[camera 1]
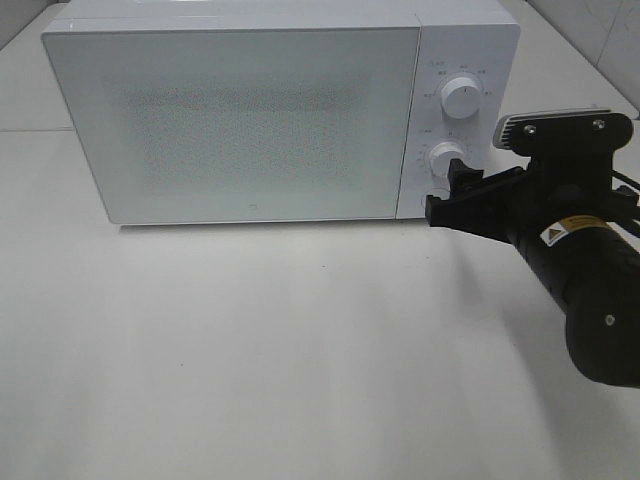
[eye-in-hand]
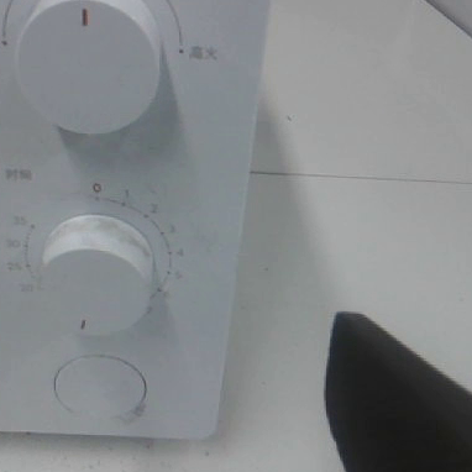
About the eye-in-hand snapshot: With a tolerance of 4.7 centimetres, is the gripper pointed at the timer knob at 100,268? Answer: Yes
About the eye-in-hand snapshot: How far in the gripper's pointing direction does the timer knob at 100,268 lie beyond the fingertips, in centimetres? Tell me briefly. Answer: Around 6 centimetres forward.
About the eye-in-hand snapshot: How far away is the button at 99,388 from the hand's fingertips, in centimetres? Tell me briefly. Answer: About 12 centimetres straight-line.
